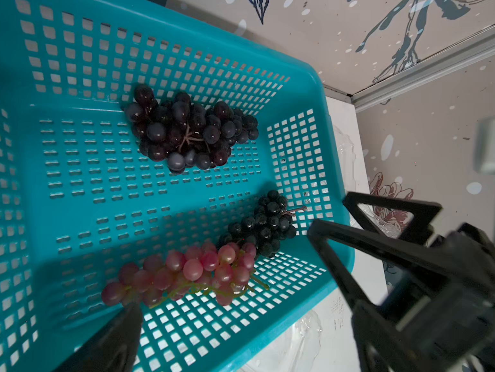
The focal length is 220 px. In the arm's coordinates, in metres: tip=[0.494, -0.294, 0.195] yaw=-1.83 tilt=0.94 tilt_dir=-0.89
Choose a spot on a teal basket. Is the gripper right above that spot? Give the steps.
Teal basket: pixel (57, 205)
Going straight down, the gripper lands at: (150, 276)
Offset right in the picture ≈ -0.075 m
Offset up in the picture ≈ 0.058 m
Picture right, in the arm's axes = (cos(yaw), sin(yaw)) = (cos(-1.83), sin(-1.83)) = (-0.256, -0.967)
Picture up, in the arm's axes = (-sin(yaw), cos(yaw)) = (0.967, -0.256)
Move = offset right × picture right + offset up × picture up = -0.075 × (-0.256, -0.967) + 0.058 × (0.967, -0.256) = (0.075, 0.058) m
Target = tip + move = (0.494, -0.294) + (0.075, 0.058) = (0.569, -0.236) m
Distance to move = √(0.075² + 0.058²) = 0.095 m
Lined up (within 0.02 m)? 0.095 ≥ 0.02, so no
